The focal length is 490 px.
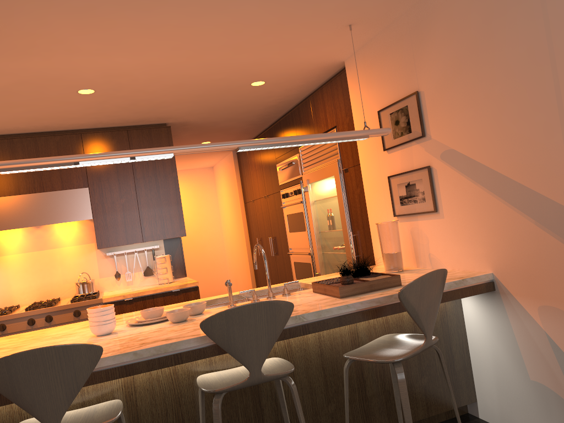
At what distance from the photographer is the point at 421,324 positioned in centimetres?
220

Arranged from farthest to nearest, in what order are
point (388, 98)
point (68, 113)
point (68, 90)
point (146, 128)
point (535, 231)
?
point (146, 128) > point (68, 113) > point (68, 90) > point (388, 98) > point (535, 231)

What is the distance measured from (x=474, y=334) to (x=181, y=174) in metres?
6.91

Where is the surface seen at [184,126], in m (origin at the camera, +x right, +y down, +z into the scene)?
(-1.10, -0.95, 5.49)

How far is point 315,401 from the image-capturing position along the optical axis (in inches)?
105

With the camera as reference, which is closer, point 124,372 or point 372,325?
point 124,372

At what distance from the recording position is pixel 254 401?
254 centimetres

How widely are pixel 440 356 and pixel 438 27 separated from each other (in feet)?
6.12

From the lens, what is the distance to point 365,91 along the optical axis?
3741mm

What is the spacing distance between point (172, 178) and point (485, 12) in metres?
3.48

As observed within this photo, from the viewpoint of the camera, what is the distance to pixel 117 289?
517 centimetres

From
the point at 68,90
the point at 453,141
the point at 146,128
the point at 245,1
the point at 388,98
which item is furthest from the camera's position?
the point at 146,128

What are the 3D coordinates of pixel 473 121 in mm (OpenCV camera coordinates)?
(1063, -497, 2712)

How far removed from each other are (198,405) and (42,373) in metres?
0.90

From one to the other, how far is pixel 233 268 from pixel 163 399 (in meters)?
6.28

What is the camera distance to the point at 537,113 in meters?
2.31

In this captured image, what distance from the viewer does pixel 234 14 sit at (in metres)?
2.81

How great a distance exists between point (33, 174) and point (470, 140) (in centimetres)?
397

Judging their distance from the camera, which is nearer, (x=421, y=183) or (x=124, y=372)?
(x=124, y=372)

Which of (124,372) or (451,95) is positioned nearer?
(124,372)

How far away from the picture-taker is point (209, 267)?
9037mm

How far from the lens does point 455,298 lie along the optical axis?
263 cm

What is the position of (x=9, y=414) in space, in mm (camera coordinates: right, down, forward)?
(-1218, 907, 2184)
